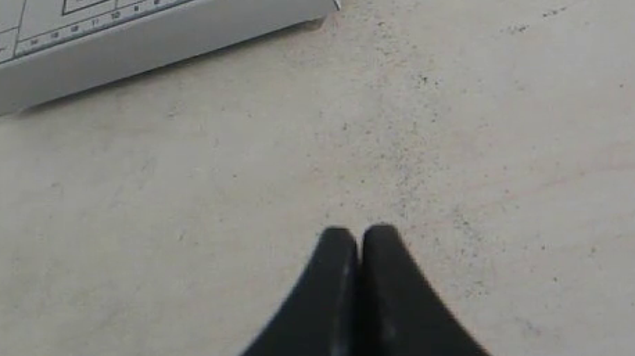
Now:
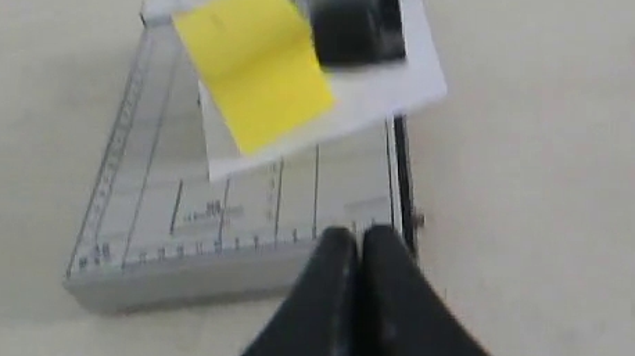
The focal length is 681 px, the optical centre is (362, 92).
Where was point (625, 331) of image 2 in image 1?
[577, 30]
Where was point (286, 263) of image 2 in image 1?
[196, 26]
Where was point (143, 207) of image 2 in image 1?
out of view
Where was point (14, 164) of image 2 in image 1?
out of view
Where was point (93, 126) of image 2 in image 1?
out of view
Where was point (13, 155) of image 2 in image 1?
out of view
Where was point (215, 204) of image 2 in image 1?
out of view
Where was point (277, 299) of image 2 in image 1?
[200, 74]
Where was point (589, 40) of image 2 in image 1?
out of view
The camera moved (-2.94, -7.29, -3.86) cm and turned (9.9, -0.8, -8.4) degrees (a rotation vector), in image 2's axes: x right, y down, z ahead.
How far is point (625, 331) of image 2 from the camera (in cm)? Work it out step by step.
Match in image 1: (577, 30)
Lens distortion: small
Corrected for the turn = (577, 30) rotated by (-9.9, 0.8, 8.4) degrees = (586, 181)
Parallax in y = 181 - 331 = -150 px
Pixels from centre = 181 - 92 = 89 px
Depth = (focal length * move down - pixels from centre * move ahead) / parallax = (681 * (-7.29) - 89 * (-3.86)) / (-150) = (-4964.49 - (-343.54)) / (-150) = -4620.95 / (-150) = 30.8 cm
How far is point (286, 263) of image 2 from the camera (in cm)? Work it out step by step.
Match in image 1: (196, 26)
Lens distortion: small
Corrected for the turn = (196, 26) rotated by (-9.9, 0.8, 8.4) degrees = (210, 121)
Parallax in y = 121 - 263 = -142 px
Pixels from centre = 121 - 92 = 29 px
Depth = (focal length * move down - pixels from centre * move ahead) / parallax = (681 * (-7.29) - 29 * (-3.86)) / (-142) = (-4964.49 - (-111.94)) / (-142) = -4852.55 / (-142) = 34.2 cm
